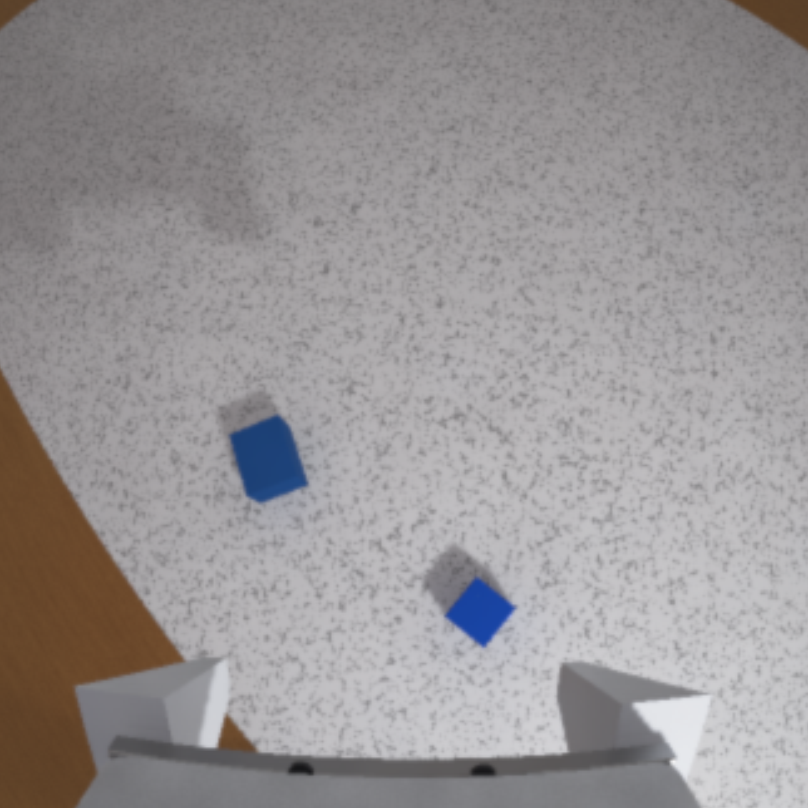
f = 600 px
Query: What direction, left or right, puts the gripper in line with the block at [480, 611]?
Result: right
Query: Is the target, point [493, 475], left or right of where the fingers are?
Result: right
Query: Need to know: does aligning with the block at [267, 460] require a leftward move of the jaws?
Result: yep
Query: Do I correct left or right to get aligned with point [269, 455]?
Result: left
Query: Question for the scene: gripper goes 0.19 metres ahead in its facing direction — is the block at [267, 460] still beyond it?
Result: yep
